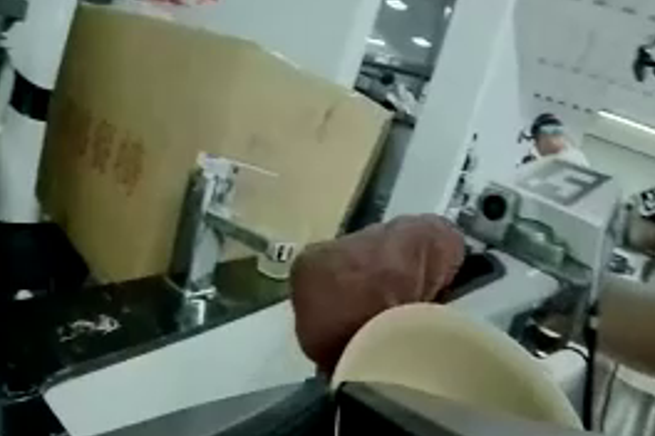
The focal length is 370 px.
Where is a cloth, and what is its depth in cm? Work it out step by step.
Position in the image: (365, 273)
Edges: (297, 325), (444, 220)
Apparent size = √((444 - 297)² + (325 - 220)²) = 181 px
True size ≈ 8.4 cm
Depth = focal length × true size / apparent size = 370 × 8.4 / 181 = 17.2 cm
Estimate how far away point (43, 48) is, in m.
0.914
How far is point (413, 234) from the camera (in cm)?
17.0
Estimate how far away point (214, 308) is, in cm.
42.9
